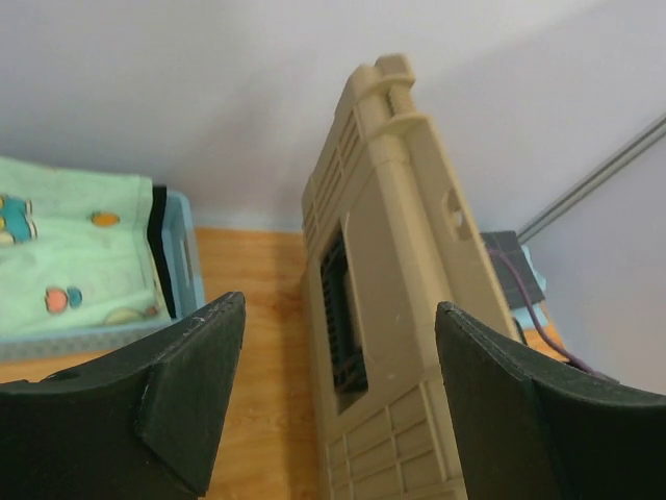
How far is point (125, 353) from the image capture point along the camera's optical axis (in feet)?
0.291

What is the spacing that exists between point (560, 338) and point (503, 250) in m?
0.255

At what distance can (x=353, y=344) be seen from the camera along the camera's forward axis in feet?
1.225

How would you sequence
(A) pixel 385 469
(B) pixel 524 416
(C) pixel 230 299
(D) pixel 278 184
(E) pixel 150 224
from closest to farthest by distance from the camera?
(B) pixel 524 416 → (C) pixel 230 299 → (A) pixel 385 469 → (E) pixel 150 224 → (D) pixel 278 184

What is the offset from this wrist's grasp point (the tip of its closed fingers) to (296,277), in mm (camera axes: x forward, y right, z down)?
(558, -75, 23)

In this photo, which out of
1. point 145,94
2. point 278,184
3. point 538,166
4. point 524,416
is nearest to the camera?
point 524,416

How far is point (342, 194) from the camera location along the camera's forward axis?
387 mm

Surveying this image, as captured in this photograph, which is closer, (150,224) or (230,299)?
(230,299)

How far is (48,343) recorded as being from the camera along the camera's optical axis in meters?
0.441

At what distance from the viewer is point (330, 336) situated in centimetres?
39.2

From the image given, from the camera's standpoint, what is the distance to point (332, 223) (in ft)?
1.335

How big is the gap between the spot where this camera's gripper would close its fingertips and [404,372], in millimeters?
129

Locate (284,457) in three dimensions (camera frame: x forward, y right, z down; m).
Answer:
(0.534, -0.073, 0.270)

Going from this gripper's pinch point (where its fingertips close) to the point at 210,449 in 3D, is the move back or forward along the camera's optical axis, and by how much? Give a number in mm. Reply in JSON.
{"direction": "back", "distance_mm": 34}

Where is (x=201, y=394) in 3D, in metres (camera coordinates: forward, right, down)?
(0.106, -0.036, 0.037)

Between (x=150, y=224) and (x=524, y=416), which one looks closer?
(x=524, y=416)

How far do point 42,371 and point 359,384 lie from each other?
1.293ft

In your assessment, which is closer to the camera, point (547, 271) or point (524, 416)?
point (524, 416)

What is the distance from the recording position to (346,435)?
33.1 cm

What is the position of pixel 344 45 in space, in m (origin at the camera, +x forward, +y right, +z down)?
(0.501, 0.007, -0.258)

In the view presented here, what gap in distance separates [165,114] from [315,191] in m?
0.222

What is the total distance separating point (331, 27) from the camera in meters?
0.477

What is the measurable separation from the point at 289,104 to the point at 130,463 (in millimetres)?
538

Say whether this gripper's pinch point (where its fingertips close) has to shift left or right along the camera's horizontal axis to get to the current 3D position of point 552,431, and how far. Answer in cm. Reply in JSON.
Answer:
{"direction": "right", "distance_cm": 3.5}

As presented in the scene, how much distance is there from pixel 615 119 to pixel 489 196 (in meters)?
0.270

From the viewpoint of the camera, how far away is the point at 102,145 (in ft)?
1.718

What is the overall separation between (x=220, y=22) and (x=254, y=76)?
2.99 inches
